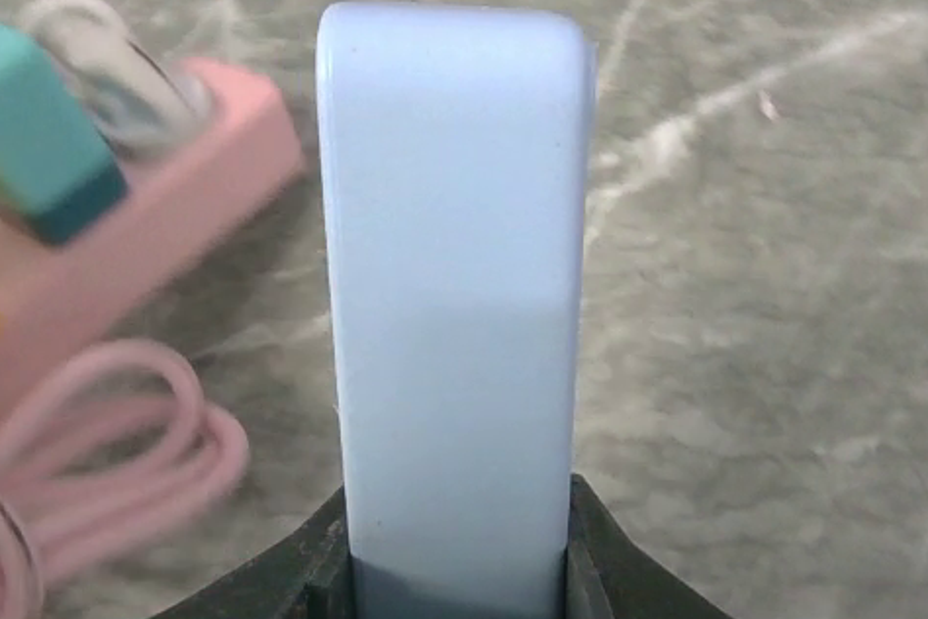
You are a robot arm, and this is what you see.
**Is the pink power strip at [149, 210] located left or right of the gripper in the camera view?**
left

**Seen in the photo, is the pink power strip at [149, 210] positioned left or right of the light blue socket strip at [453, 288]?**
left

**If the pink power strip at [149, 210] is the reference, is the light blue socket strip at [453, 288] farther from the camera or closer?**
closer

